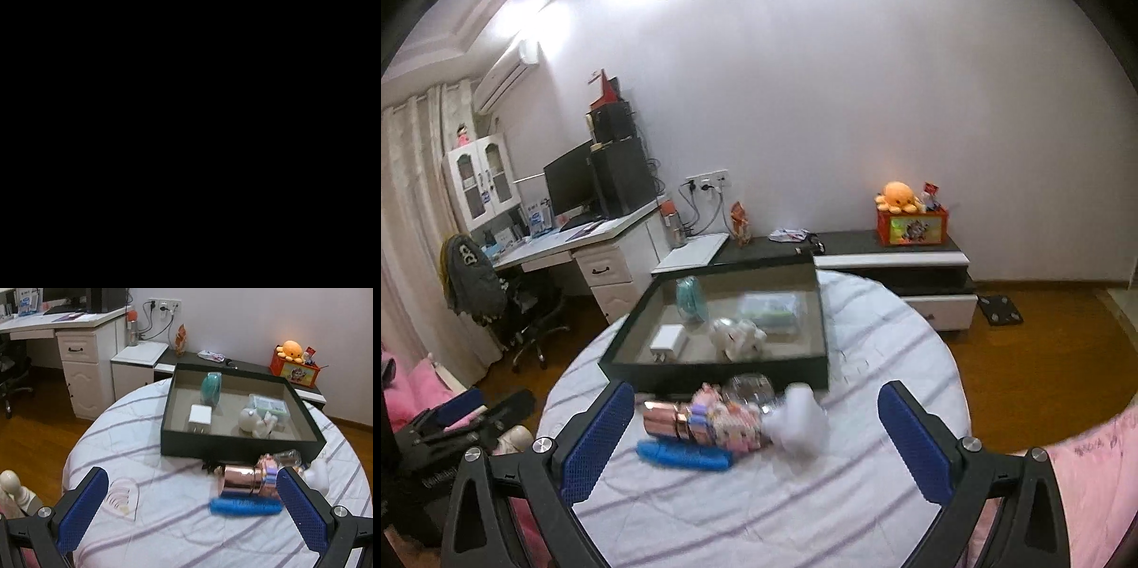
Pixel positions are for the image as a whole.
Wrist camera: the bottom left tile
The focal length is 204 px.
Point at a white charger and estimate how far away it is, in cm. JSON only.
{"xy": [200, 417], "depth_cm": 36.3}
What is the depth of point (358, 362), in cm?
130.5
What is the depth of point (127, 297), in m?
1.309
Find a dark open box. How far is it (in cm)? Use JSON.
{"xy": [238, 448], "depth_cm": 29.8}
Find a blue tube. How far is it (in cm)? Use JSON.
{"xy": [245, 506], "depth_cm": 23.9}
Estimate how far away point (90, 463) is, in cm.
27.5
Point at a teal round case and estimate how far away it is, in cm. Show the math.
Location: (211, 387)
Endpoints: (200, 387), (220, 390)
Span in the image = √((220 - 200)² + (390 - 387)²) = 20 px
Physical span ≈ 4.0 cm
Depth = focal length · physical span / span in the image = 204 · 4.0 / 20 = 40.8 cm
